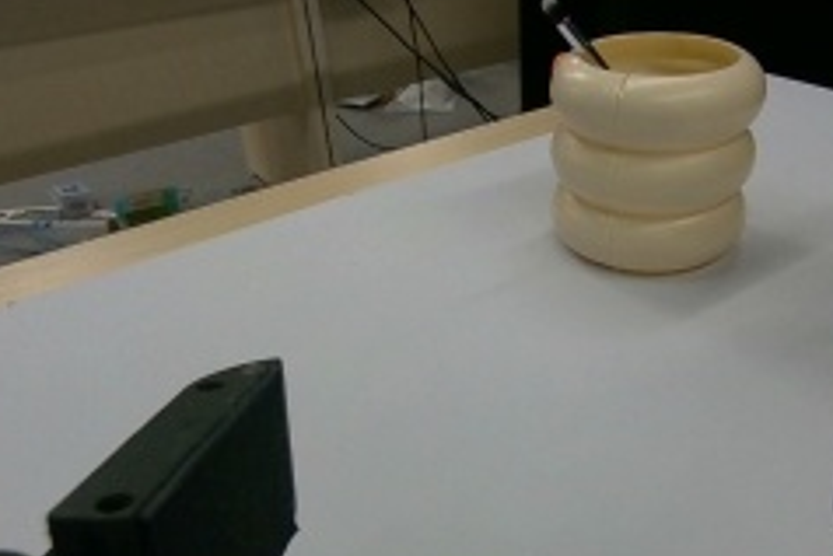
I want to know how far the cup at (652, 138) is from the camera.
34.3 cm.
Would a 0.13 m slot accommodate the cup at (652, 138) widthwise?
Yes.
